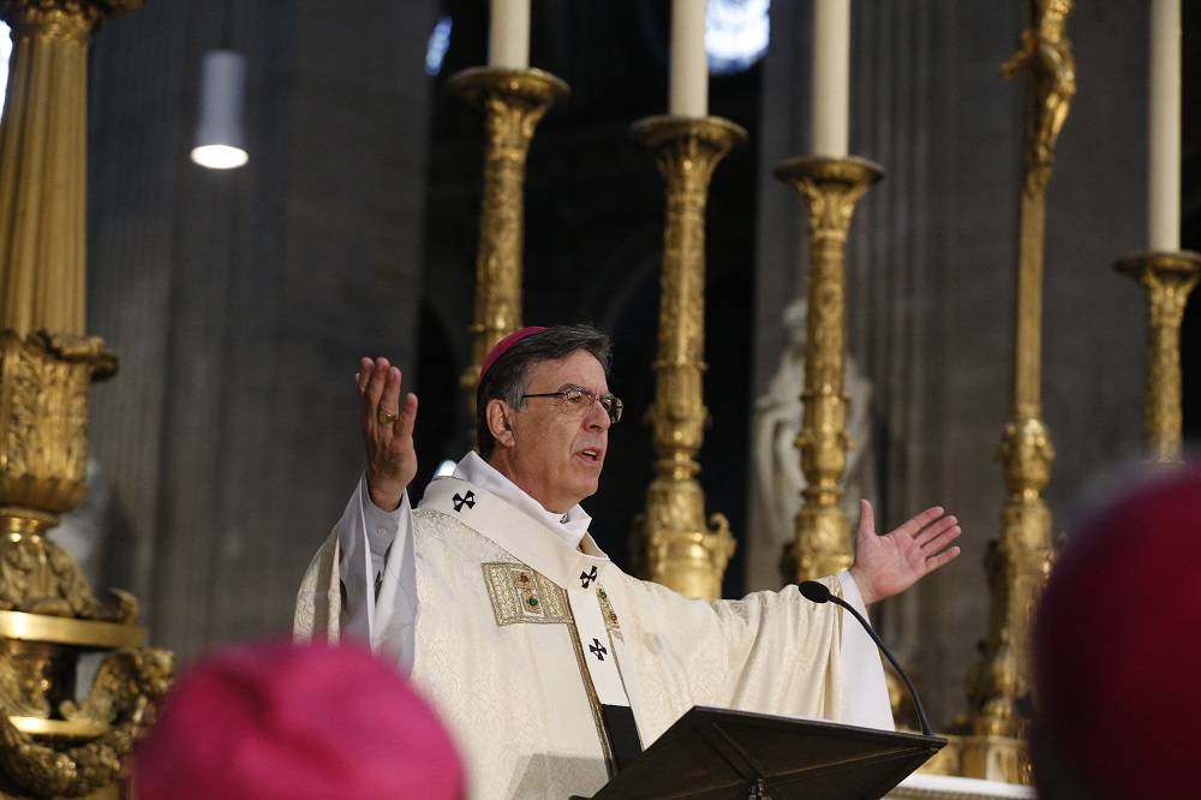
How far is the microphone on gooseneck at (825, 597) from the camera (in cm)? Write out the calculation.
Endpoints: (800, 583), (933, 735)
True span ≈ 34.8 cm
Span in the image = √((933 − 800)² + (735 − 583)²) = 202 px
Focal length ≈ 3650 px
Distance = focal length × true span / span in the image = 3650 × 34.8 / 202 = 628.8 cm
